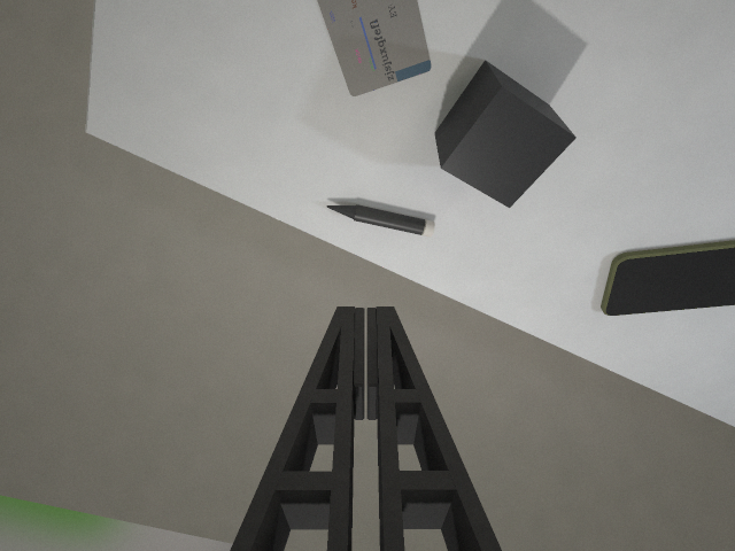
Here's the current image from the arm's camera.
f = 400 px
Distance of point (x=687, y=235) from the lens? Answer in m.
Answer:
0.322 m
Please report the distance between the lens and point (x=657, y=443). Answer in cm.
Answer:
219.8 cm
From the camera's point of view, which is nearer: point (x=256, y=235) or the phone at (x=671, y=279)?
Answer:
The phone at (x=671, y=279)
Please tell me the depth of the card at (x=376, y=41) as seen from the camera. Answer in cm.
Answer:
24.3 cm
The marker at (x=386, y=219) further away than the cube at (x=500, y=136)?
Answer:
Yes
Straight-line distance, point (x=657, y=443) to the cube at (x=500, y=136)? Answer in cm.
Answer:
267.1 cm
